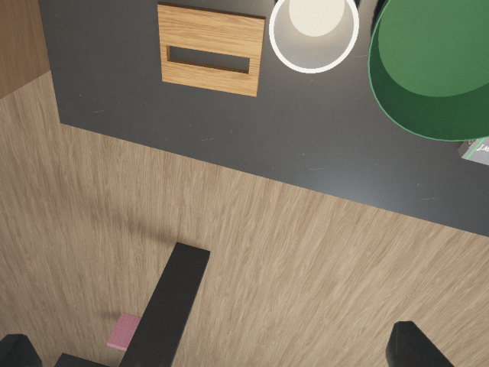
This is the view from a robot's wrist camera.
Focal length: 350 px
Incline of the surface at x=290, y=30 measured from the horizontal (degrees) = 83
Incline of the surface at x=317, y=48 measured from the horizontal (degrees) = 85
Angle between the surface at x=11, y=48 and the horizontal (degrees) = 90
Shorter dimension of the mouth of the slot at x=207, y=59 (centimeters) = 2.1
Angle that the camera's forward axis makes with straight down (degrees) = 39
